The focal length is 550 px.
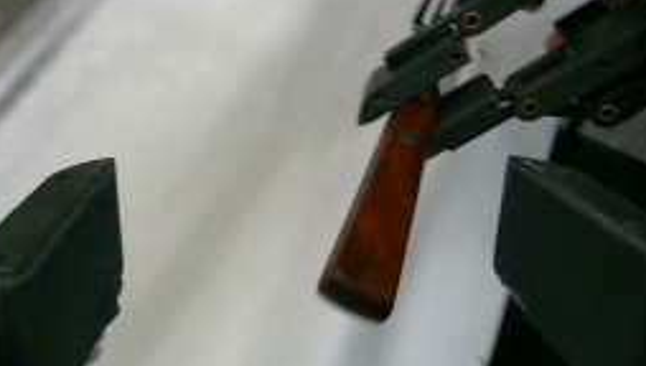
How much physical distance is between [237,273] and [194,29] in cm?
11.8

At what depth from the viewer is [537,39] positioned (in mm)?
295

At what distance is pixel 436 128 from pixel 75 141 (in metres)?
0.146

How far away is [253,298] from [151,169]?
0.223 feet

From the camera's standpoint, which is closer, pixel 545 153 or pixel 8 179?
pixel 8 179

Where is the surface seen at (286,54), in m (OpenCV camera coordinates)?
(-0.018, -0.061, 0.260)

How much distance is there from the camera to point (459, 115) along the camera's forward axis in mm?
181

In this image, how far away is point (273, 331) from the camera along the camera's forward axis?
212 millimetres

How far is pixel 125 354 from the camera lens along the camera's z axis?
0.649ft

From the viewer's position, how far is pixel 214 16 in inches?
10.23

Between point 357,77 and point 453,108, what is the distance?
8.8cm

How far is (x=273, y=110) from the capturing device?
0.812ft

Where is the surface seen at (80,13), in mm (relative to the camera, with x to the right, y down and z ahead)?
(-114, -80, 245)

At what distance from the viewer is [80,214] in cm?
7.9

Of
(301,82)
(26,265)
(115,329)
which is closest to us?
(26,265)

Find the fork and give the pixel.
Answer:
(380,212)

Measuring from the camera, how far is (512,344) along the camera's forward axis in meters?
0.287

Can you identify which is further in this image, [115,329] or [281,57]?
[281,57]
